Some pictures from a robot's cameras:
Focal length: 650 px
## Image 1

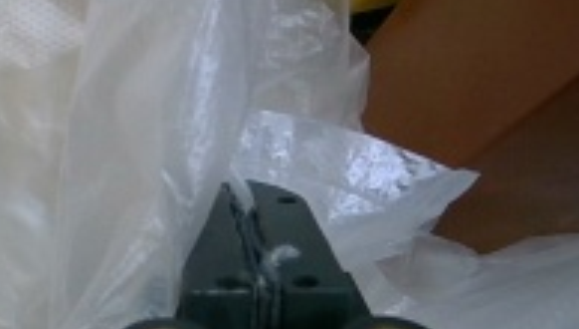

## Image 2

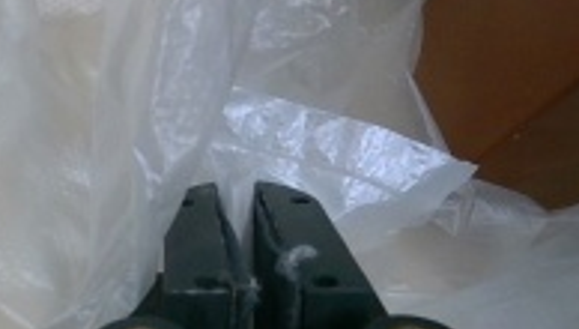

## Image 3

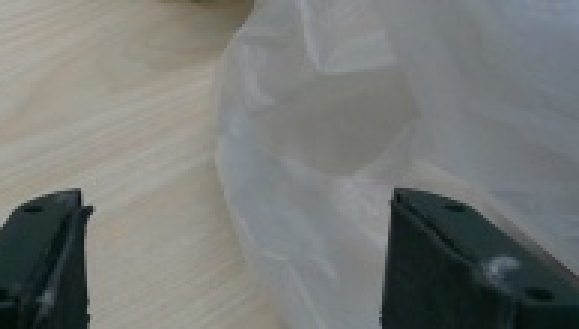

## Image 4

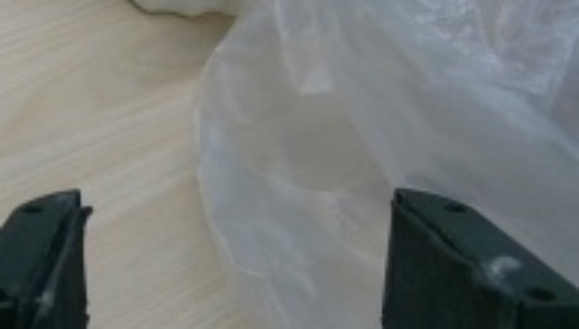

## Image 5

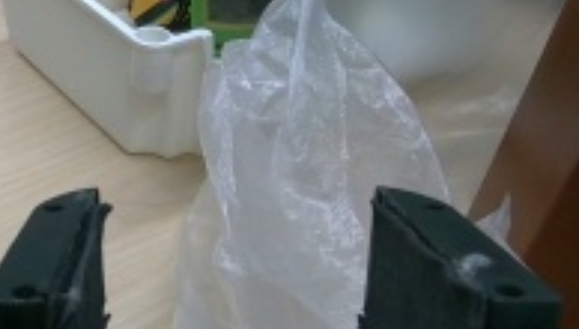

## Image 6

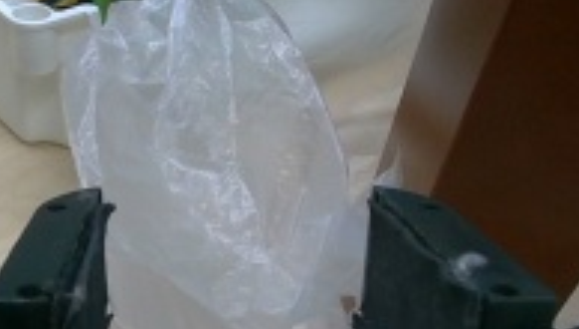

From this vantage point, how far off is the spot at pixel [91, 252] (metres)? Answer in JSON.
{"answer_m": 0.084}
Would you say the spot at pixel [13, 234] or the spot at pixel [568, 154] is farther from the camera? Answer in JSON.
{"answer": "spot at pixel [13, 234]"}
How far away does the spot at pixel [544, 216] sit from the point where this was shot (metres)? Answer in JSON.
{"answer_m": 0.169}
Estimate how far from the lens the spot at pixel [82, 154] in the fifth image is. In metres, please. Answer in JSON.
{"answer_m": 0.337}
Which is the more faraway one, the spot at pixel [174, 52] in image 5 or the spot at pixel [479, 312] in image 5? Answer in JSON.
{"answer": "spot at pixel [174, 52] in image 5"}
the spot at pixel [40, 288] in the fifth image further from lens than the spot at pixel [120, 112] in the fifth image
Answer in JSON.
{"answer": false}
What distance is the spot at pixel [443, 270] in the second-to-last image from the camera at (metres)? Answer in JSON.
{"answer_m": 0.083}
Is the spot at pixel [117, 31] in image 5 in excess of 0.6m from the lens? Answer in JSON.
{"answer": false}
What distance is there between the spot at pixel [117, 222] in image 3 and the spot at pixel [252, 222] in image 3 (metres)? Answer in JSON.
{"answer_m": 0.050}
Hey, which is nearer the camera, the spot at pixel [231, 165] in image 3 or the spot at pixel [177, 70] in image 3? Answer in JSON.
{"answer": "spot at pixel [231, 165] in image 3"}
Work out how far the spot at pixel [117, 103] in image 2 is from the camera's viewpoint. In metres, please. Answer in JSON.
{"answer_m": 0.116}
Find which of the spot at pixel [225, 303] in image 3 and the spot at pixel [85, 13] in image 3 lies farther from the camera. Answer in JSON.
{"answer": "spot at pixel [85, 13] in image 3"}
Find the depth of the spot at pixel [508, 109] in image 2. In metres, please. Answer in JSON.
{"answer_m": 0.135}
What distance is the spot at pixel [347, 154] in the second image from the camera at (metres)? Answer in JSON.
{"answer_m": 0.137}
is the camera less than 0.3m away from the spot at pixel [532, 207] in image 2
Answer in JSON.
{"answer": true}
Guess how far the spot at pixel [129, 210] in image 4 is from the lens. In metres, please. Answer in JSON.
{"answer_m": 0.221}
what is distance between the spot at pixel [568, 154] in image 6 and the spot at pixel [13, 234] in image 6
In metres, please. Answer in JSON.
{"answer_m": 0.212}
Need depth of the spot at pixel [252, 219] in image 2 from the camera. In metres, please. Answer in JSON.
{"answer_m": 0.105}
